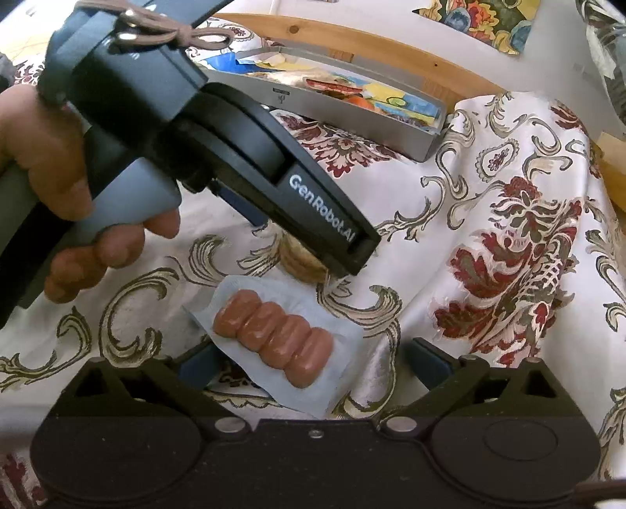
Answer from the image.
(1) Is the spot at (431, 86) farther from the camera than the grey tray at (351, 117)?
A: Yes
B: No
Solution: A
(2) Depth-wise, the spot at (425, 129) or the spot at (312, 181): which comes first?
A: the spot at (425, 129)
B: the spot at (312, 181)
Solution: B
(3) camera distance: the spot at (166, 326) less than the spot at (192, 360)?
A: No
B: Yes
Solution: A
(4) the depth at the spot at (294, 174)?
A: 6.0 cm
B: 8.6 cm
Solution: B
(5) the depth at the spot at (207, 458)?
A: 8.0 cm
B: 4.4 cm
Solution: B
